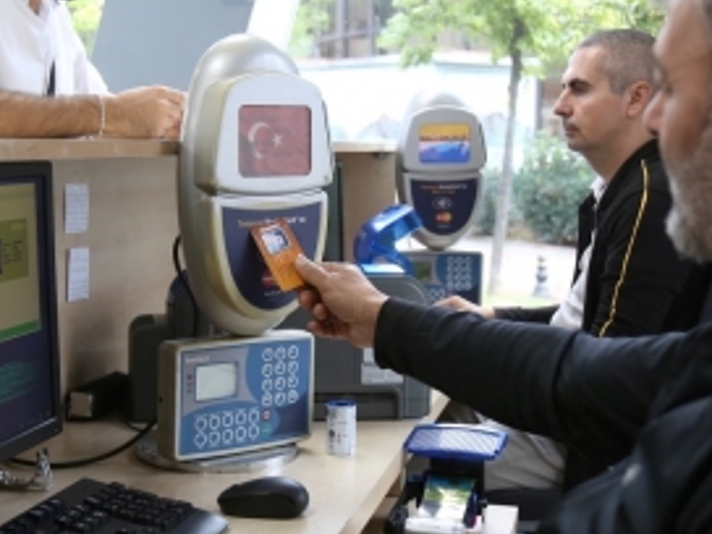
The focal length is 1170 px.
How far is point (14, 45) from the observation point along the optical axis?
2.57 m

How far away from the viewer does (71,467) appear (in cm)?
169

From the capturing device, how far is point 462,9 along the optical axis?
415 centimetres

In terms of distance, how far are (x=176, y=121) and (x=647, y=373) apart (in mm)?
1004

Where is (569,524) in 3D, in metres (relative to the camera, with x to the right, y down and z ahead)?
(0.18, 0.22, 1.02)

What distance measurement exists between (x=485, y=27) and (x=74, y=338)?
98.6 inches

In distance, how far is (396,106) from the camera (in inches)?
168

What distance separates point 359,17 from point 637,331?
229 centimetres

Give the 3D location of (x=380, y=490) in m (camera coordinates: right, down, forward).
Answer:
(0.04, 0.33, 1.73)

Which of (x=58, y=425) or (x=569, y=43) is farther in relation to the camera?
(x=569, y=43)

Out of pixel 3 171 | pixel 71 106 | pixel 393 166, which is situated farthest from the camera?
pixel 393 166

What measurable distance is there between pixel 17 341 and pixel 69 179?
541mm

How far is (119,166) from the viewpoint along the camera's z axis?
6.92 feet

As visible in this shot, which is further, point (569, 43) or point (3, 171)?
point (569, 43)

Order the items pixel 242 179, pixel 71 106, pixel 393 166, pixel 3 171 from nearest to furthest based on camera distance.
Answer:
pixel 3 171 → pixel 242 179 → pixel 71 106 → pixel 393 166

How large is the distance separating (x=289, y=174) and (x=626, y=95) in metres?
1.41

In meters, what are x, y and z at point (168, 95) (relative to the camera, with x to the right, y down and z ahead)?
(-0.32, -0.30, 2.00)

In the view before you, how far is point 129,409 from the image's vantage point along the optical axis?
196cm

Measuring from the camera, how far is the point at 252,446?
176 cm

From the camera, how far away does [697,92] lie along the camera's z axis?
0.99 metres

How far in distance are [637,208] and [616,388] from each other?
1.20 meters

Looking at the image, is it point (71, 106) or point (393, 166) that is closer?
point (71, 106)

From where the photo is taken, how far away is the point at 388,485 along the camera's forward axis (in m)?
1.79
